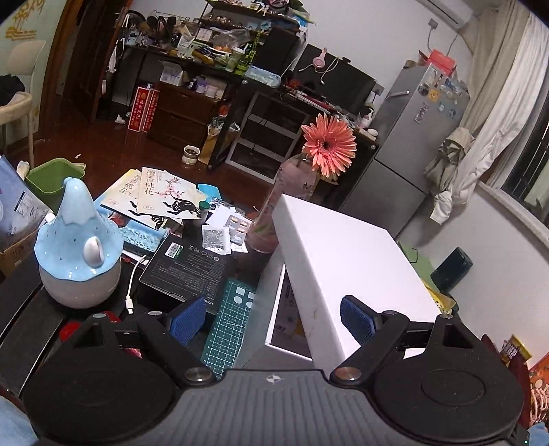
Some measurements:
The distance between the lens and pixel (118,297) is 0.27 m.
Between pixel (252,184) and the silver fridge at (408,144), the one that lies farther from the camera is pixel (252,184).
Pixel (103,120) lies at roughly 1.69 m from the camera.
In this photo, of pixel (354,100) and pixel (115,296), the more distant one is pixel (354,100).
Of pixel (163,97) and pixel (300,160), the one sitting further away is pixel (163,97).
